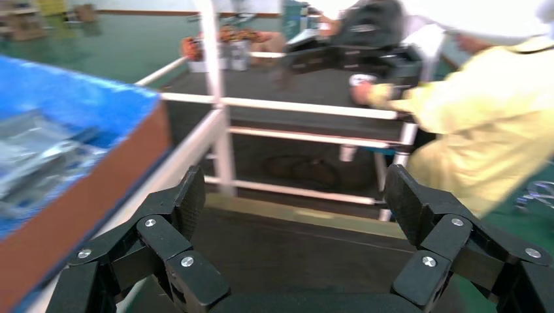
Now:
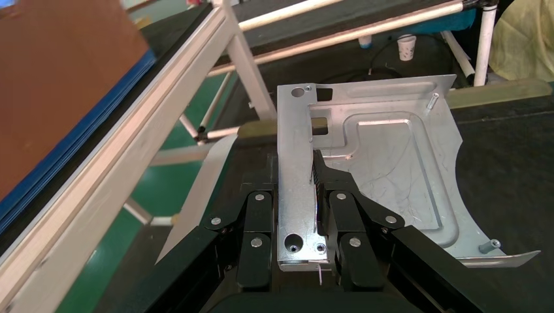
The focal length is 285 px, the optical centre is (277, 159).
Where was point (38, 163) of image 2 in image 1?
[95, 224]
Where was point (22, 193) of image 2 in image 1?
[82, 242]
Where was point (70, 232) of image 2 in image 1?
hidden
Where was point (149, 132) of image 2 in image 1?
hidden
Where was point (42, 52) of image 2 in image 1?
[122, 162]
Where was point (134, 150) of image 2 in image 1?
hidden
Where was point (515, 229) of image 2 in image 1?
out of view
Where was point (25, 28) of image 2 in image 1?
[122, 151]
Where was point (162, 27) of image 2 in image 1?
[173, 113]
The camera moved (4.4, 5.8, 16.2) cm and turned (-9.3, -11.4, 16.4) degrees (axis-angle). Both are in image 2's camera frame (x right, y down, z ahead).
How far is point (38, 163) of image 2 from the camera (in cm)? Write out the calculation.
In image 1: (95, 224)
Lens distortion: small
Corrected for the turn = (95, 224) rotated by (9.3, 11.4, -16.4) degrees = (186, 209)
Disparity in x = 186 − 38 = 148 px
Pixels from centre = 186 − 277 = -91 px
Depth = (focal length × move right − pixels from centre × move ahead) ÷ disparity = (285 × 4.4 − (-91) × 16.2) ÷ 148 = (1254 − (-1474.2)) ÷ 148 = 2728.2 ÷ 148 = 18.4 cm
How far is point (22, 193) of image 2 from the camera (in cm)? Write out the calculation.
In image 1: (82, 242)
Lens distortion: small
Corrected for the turn = (82, 242) rotated by (9.3, 11.4, -16.4) degrees = (182, 226)
Disparity in x = 182 − 22 = 160 px
Pixels from centre = 182 − 277 = -95 px
Depth = (focal length × move right − pixels from centre × move ahead) ÷ disparity = (285 × 4.4 − (-95) × 16.2) ÷ 160 = (1254 − (-1539)) ÷ 160 = 2793 ÷ 160 = 17.5 cm
